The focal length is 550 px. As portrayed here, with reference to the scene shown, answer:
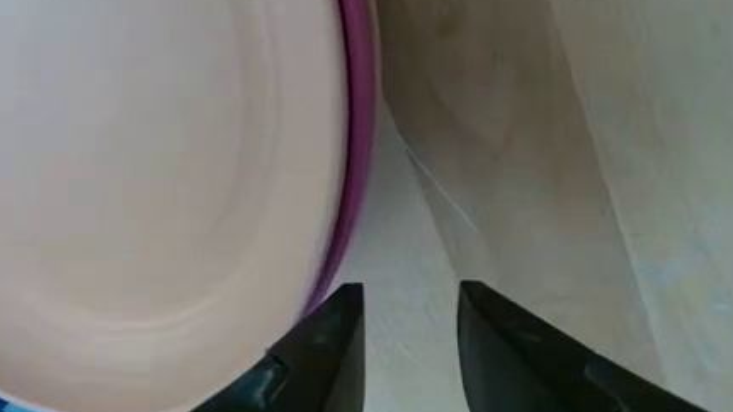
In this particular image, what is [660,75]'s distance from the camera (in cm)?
11.6

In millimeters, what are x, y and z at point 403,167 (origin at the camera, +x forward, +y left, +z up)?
(144, -10, 10)

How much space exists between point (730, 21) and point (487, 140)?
5.4 centimetres

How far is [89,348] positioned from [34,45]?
0.282 ft

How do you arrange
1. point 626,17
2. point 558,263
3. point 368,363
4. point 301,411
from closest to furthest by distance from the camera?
1. point 301,411
2. point 626,17
3. point 558,263
4. point 368,363

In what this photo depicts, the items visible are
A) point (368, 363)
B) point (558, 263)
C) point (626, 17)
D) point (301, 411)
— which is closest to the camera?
point (301, 411)

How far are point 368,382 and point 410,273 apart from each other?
0.044 meters

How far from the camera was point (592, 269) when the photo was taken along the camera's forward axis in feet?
0.449

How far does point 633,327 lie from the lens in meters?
0.138

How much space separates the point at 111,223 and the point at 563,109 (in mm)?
124

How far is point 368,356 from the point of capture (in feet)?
0.562

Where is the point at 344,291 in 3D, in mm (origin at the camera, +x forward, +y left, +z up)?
(94, 4, -15)

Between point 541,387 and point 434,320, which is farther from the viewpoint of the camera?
point 434,320

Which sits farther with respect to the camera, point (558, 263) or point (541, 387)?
point (558, 263)

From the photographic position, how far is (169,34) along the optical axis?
0.445 ft

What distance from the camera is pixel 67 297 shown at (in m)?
0.164

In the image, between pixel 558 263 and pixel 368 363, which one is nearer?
pixel 558 263

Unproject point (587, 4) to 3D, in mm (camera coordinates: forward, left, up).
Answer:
(116, -46, 42)

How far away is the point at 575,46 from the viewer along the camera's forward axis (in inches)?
4.71

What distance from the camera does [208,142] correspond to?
0.140 m

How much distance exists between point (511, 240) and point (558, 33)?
5.1cm

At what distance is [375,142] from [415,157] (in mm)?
11

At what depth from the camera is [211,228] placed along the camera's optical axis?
14.6 centimetres
